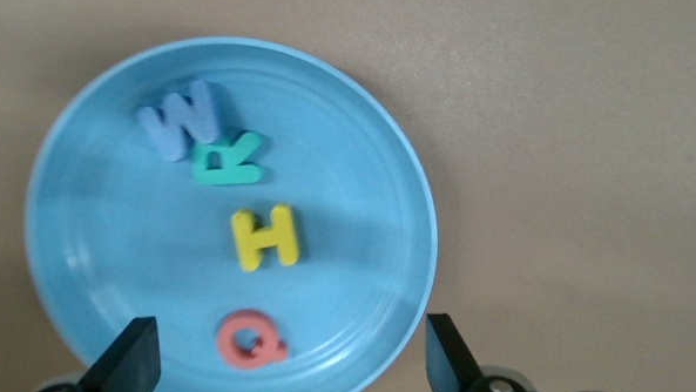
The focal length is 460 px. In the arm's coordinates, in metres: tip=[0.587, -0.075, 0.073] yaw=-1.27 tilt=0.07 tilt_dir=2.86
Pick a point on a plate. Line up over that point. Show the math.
Plate: at (109, 235)
Going straight down, the gripper lands at: (305, 244)
Error right in the image ≈ -0.104 m
Error up in the image ≈ 0.006 m
Image right, in the arm's axes = (cos(yaw), sin(yaw)) = (cos(-1.27), sin(-1.27)) = (0.296, -0.955)
Image up, in the arm's axes = (-sin(yaw), cos(yaw)) = (0.955, 0.296)
Move = error right * image right + error up * image up = -0.104 * (0.296, -0.955) + 0.006 * (0.955, 0.296) = (-0.025, 0.101) m
Target = tip + move = (0.587, -0.075) + (-0.025, 0.101) = (0.562, 0.026) m
Length of the move = sqrt((-0.025)^2 + 0.101^2) = 0.104 m
Lined up before the move (within 0.02 m)? 0.104 >= 0.02, so no
